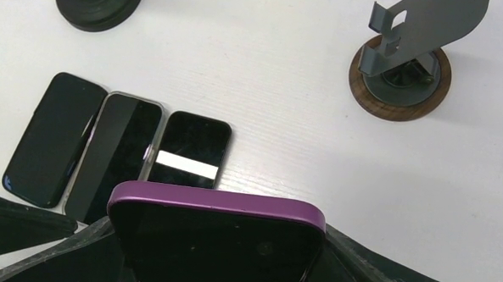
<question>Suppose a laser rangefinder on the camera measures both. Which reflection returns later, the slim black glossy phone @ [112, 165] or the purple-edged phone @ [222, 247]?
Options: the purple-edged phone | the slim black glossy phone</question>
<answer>the slim black glossy phone</answer>
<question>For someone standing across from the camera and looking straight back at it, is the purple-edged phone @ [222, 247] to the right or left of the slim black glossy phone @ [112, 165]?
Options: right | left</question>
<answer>left</answer>
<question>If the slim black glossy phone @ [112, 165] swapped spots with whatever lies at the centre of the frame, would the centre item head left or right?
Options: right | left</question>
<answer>left</answer>
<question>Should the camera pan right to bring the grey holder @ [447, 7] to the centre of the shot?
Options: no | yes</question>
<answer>yes</answer>
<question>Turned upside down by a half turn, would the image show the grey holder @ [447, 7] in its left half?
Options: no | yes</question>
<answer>yes</answer>
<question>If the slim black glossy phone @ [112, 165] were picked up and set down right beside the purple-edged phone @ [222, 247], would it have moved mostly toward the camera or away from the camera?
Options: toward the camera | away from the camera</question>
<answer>toward the camera</answer>
